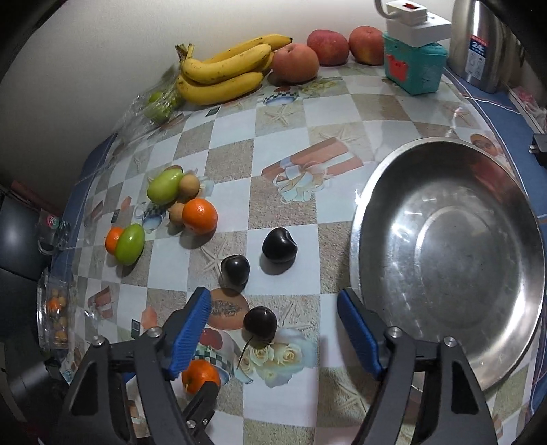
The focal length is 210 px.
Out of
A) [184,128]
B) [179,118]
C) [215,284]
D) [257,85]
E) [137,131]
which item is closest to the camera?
[215,284]

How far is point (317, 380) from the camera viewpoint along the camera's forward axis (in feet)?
0.462

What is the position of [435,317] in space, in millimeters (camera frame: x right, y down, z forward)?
(137, 69, 127)

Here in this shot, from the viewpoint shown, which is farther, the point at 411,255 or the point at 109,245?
the point at 109,245

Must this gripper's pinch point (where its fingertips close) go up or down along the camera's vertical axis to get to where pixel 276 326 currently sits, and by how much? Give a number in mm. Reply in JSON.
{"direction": "down", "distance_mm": 36}

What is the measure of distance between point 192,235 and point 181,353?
169 mm

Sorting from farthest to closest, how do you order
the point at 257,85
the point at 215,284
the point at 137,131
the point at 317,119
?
the point at 137,131 > the point at 257,85 > the point at 317,119 > the point at 215,284

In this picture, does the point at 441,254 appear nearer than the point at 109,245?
Yes

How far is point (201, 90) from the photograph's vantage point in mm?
285

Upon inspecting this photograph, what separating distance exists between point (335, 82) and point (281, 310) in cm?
31.8

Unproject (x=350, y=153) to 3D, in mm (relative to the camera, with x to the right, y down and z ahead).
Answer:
(82, -86, 198)

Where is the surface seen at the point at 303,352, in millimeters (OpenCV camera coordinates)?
(25, 96, 153)

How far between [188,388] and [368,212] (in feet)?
0.697

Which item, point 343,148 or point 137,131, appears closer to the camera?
point 343,148

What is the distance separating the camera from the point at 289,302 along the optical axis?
171 millimetres

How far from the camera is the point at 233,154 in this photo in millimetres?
246

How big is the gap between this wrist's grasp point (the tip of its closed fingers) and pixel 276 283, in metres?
0.051

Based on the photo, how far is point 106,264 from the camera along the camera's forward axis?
265mm

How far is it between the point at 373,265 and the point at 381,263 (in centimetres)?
1.2

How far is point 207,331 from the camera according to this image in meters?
0.182

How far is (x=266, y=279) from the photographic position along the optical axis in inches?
7.22

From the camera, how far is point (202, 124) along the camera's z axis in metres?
0.291

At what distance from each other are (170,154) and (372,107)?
1.001ft

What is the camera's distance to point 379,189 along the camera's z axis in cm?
15.0

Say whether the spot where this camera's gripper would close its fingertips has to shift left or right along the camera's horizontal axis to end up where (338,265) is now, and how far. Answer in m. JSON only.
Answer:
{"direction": "right", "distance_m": 0.055}

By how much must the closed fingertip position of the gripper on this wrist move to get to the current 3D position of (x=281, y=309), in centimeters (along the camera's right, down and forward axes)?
(0.6, 2.6, 4.2)

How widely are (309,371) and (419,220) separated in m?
0.163
